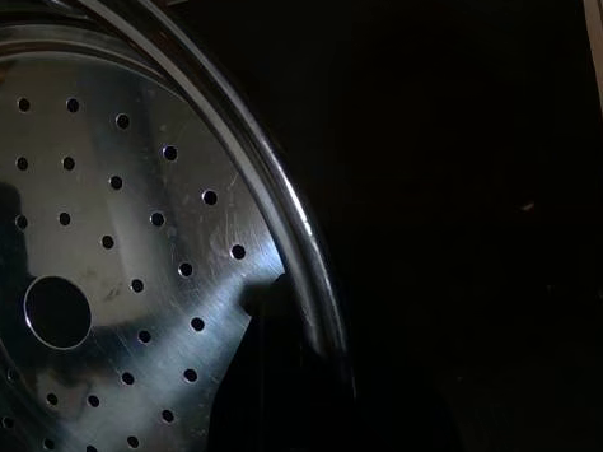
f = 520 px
Query: Estimate the distance from the camera to the spot at (204, 101).
Result: 10.0 cm.
Query: Which of these is closer to the viewer: the spot at (233, 229) or the spot at (456, 410)?
Result: Pretty sure it's the spot at (233, 229).
Query: The spot at (248, 122) — depth?
Result: I'd estimate 10.1 cm.
Query: Now find how far the spot at (271, 185) is from the spot at (210, 226).
Result: They're about 13.1 cm apart.
Query: Measure the spot at (248, 122) to the spot at (204, 101), straight line.
Result: roughly 1.0 cm
Query: Does the spot at (235, 211) or the spot at (271, 185) sit farther from the camera?
Result: The spot at (235, 211) sits farther back.
Query: How far is the spot at (210, 226) from where the picture was taken?
Result: I'd estimate 22.2 cm.
